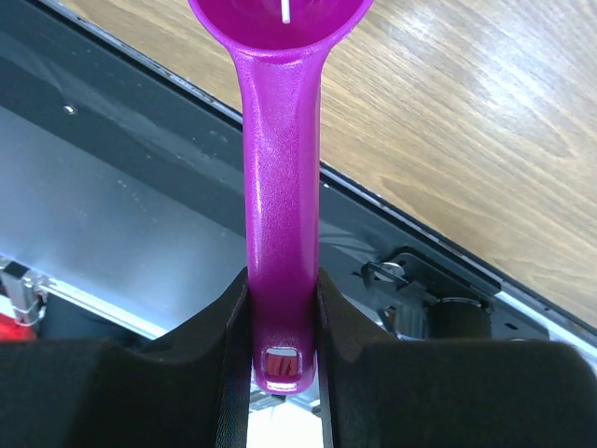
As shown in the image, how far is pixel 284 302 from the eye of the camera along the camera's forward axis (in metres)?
0.118

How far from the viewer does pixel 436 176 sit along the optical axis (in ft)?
0.929

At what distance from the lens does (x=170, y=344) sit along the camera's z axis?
0.075 metres

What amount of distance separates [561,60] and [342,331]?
218mm

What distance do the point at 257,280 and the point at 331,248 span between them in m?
0.265

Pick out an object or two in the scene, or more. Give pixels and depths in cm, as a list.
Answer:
- magenta scoop (279,177): 10.7 cm

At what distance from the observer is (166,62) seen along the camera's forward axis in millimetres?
270

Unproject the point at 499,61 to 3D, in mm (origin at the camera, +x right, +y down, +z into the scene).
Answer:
(117, -97, 213)

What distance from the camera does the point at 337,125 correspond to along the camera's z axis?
27.3cm

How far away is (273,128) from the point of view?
10.3cm

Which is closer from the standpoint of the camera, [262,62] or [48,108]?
[262,62]

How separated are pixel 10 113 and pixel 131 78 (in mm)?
162

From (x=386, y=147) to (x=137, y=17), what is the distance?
0.199 m

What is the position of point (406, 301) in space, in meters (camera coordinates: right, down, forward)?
(0.116, 0.082, 0.403)

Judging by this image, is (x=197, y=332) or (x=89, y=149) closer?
(x=197, y=332)

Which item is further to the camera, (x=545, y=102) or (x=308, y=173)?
(x=545, y=102)

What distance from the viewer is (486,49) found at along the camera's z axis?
8.27 inches

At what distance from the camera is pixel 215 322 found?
91 mm
